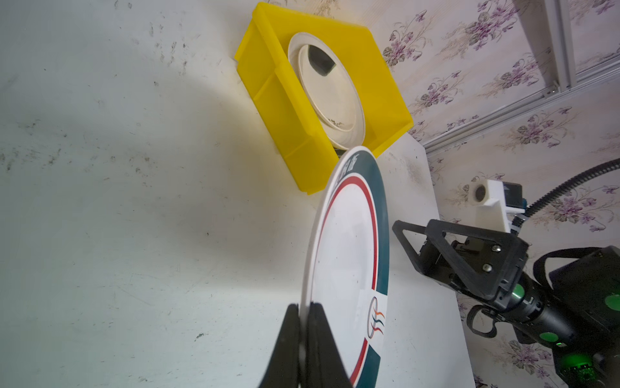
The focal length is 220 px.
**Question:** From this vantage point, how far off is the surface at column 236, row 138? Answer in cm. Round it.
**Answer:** 31 centimeters from the camera.

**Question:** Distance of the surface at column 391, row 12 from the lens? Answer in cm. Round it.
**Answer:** Estimated at 51 centimeters.

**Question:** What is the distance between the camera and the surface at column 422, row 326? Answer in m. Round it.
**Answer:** Looks like 0.49 meters.

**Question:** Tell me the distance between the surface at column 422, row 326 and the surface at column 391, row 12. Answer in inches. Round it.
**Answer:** Close to 27 inches.

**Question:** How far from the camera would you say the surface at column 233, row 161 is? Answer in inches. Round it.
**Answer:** The camera is 12 inches from the surface at column 233, row 161.

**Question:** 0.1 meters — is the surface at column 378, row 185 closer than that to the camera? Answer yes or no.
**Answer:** No

